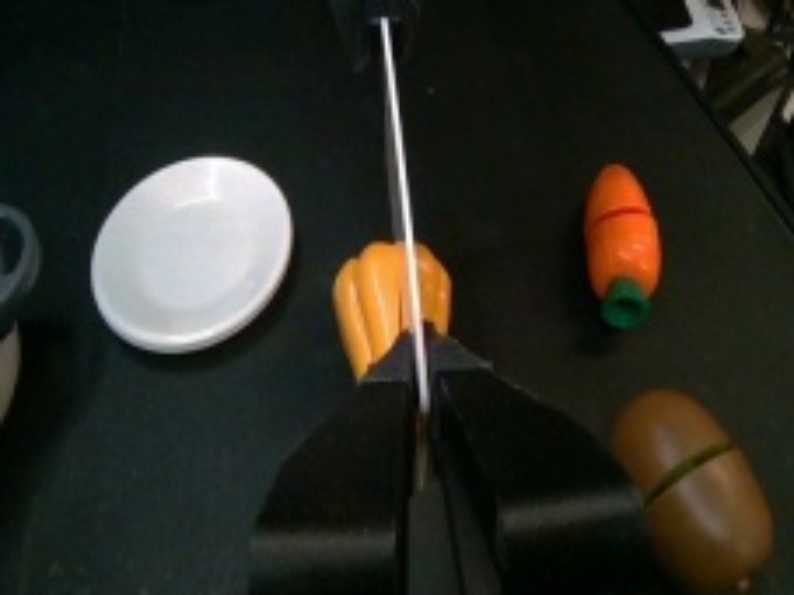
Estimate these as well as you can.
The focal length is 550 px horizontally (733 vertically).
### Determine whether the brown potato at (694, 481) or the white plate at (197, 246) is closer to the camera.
The brown potato

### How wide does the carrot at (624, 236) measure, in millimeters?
37 mm

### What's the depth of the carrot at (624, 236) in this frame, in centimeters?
28.8 cm

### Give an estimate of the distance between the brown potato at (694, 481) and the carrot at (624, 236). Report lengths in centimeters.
10.8 cm

